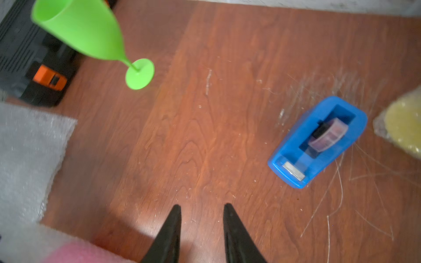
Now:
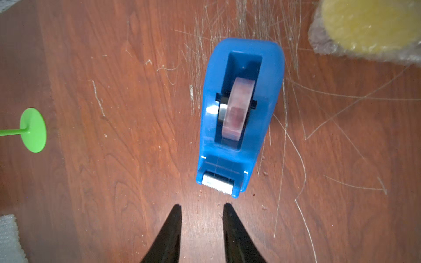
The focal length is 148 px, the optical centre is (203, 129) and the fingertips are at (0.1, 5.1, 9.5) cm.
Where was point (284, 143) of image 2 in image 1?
[333, 175]
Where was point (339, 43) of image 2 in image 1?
[391, 134]
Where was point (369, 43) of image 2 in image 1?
[410, 143]
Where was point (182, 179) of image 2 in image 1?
[246, 163]
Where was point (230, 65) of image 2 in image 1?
[332, 110]
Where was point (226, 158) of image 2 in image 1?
[300, 160]
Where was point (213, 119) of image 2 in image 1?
[307, 132]
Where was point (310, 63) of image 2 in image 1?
[369, 137]
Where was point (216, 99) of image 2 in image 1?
[318, 122]
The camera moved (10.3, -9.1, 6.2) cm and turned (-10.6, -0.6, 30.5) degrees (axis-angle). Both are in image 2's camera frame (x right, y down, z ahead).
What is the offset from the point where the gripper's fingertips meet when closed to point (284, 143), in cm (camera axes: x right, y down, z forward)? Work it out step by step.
Same point in image 1: (333, 175)
Lens distortion: small
Without the rotation = (333, 175) rotated by (10.6, 0.6, -30.5) degrees = (335, 75)
Shift in y = 75 − 143 = -68 px
Pixels from centre = 75 − 129 = -54 px
Depth = (focal length × move down − pixels from centre × move ahead) / shift = (148 × (-9.1) − (-54) × 6.2) / (-68) = (-1346.8 − (-334.8)) / (-68) = -1012 / (-68) = 14.9 cm
Right of the camera = (x − centre x) × depth / focal length = (284 − 203) × 14.9 / 148 = 8.2 cm
Down from the camera = (y − centre y) × depth / focal length = (143 − 129) × 14.9 / 148 = 1.4 cm
Offset = (right, down, depth) − fingertips = (8.2, 1.4, 14.9) − (0.1, 5.1, 9.5) = (8.1, -3.7, 5.4) cm
Is that point where the fingertips would close? no
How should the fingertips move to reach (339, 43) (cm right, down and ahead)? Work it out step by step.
Same point in image 1: (391, 134)
Lens distortion: small, but non-square pixels can throw off triangulation
Depth by eye ≈ 11.6 cm
Right of the camera ≈ 10.7 cm
Down from the camera ≈ -6.3 cm
Offset = (right, down, depth) − fingertips = (10.7, -6.3, 11.6) − (0.1, 5.1, 9.5) = (10.6, -11.4, 2.1) cm
Is that point where the fingertips would close? no
